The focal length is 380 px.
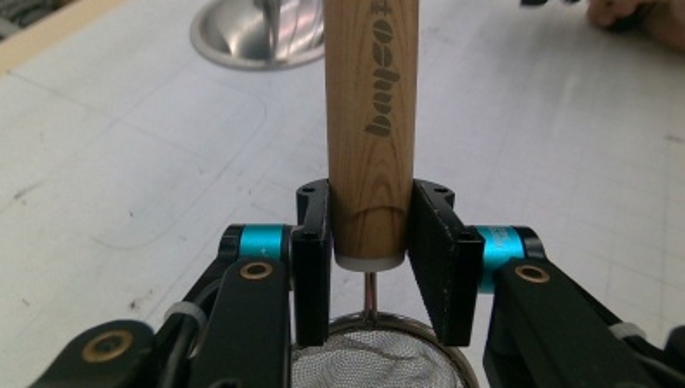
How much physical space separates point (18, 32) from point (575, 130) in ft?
6.192

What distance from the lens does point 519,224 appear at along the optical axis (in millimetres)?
217

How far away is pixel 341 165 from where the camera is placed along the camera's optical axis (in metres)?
0.084

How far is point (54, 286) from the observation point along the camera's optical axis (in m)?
0.197

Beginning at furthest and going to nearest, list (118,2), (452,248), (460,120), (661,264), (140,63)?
(118,2) → (140,63) → (460,120) → (661,264) → (452,248)

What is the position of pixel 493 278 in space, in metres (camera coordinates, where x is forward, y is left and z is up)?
(0.074, -0.030, -0.017)

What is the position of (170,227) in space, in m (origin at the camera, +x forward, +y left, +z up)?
(0.218, 0.101, -0.020)

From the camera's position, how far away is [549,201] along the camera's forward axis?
22.6 centimetres

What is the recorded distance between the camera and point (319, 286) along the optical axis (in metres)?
0.073

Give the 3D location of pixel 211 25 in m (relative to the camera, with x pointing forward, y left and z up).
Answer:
(0.336, 0.118, 0.153)

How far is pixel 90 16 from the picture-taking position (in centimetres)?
37.3

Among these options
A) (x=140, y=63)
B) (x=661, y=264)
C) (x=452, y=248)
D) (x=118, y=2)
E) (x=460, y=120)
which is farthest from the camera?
(x=118, y=2)

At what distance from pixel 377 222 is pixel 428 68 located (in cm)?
25.2

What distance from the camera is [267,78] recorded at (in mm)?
298

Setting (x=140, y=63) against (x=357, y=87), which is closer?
(x=357, y=87)

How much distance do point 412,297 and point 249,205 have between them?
0.355 feet

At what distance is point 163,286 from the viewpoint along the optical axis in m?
0.197

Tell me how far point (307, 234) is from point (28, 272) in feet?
0.703

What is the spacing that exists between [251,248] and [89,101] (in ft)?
0.949

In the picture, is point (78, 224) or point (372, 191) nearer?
point (372, 191)

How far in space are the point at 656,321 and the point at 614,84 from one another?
0.190 m

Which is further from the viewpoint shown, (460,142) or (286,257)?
(460,142)

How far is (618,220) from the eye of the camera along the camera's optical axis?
21.8 centimetres
